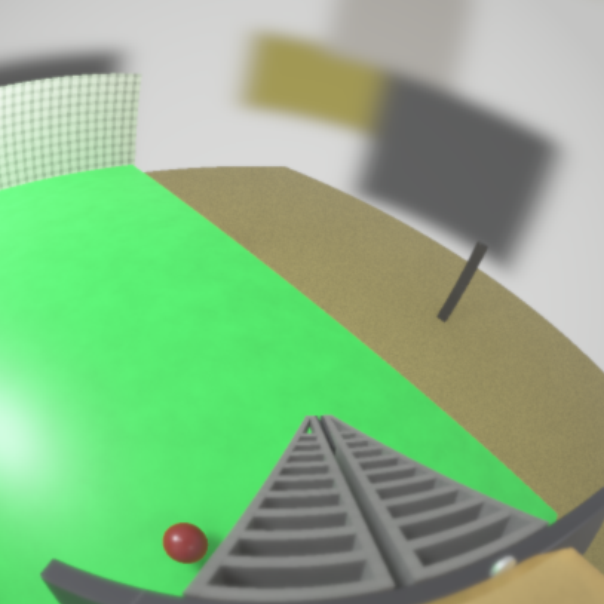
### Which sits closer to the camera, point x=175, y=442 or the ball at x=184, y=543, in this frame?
the ball at x=184, y=543

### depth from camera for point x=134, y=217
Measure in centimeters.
65.1 centimeters

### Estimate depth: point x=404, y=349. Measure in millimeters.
1849 millimeters

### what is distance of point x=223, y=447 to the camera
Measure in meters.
0.284 meters

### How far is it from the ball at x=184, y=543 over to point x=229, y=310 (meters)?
0.348 meters

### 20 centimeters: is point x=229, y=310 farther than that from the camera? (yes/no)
yes

